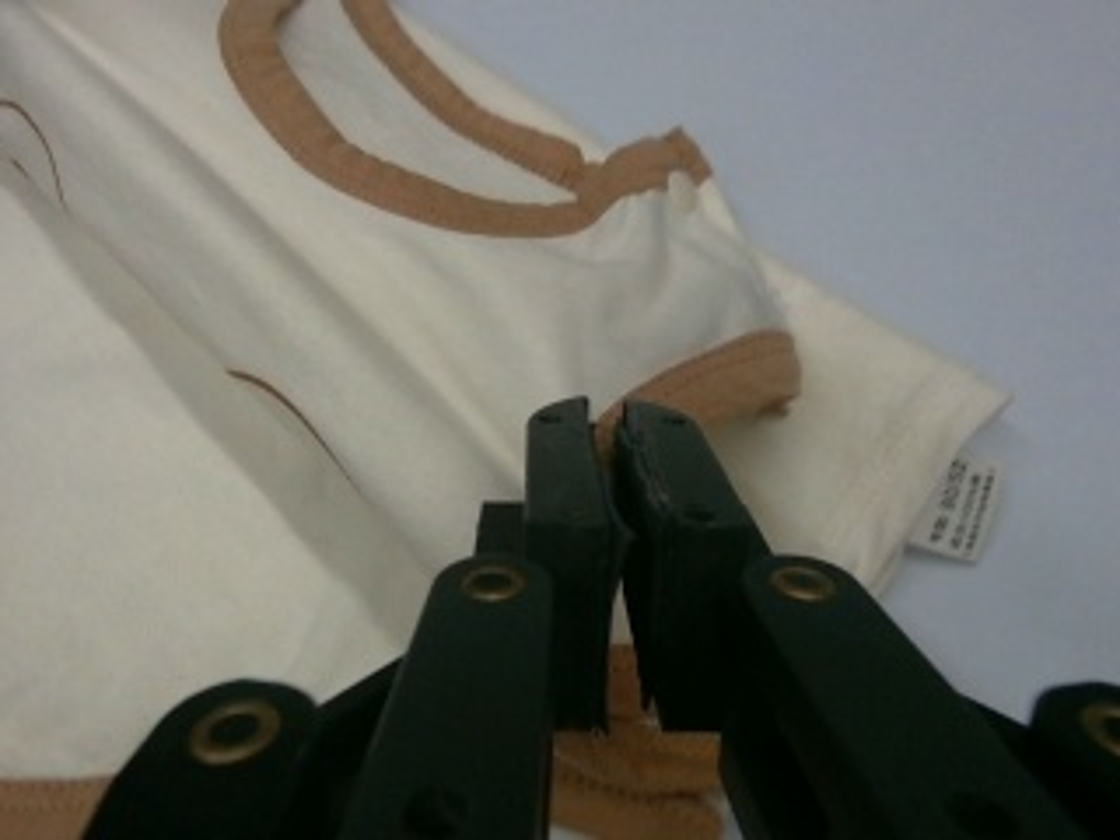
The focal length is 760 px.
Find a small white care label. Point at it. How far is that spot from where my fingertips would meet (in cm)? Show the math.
Where the fingertips would meet: pixel (601, 463), depth ≈ 11.2 cm
Small white care label: pixel (960, 509), depth ≈ 14.2 cm
Forward = object depth − fingertip depth = 14.2 − 11.2 = 3.0 cm
Right of the fingertips ≈ 7.0 cm
Down from the fingertips ≈ 1.0 cm
Total distance = √(forward² + right² + down²) = √(3.0² + 7.0² + 1.0²) = 7.7 cm
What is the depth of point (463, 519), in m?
0.129
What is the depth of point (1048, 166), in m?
0.177
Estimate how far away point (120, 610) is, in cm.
13.9
